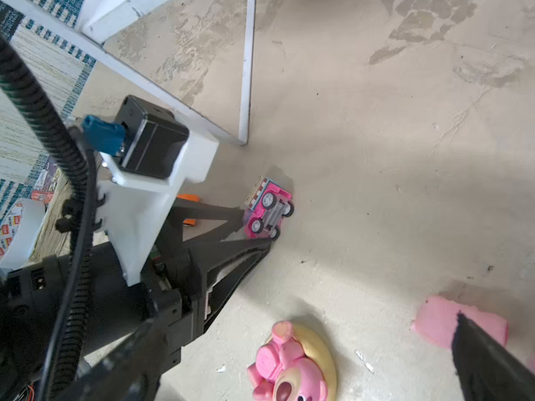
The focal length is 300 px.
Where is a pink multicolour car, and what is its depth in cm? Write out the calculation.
Position in the image: (268, 203)
Edges: (247, 200), (281, 221)
Apparent span = √((281 − 247)² + (221 − 200)²) = 40 px
Actual span ≈ 3.6 cm
Distance from the camera = focal length × actual span / apparent span = 300 × 3.6 / 40 = 27.0 cm
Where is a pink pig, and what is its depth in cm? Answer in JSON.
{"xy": [286, 378], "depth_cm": 18.7}
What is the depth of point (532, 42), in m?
0.214
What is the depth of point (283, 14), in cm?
35.1
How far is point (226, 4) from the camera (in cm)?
41.4
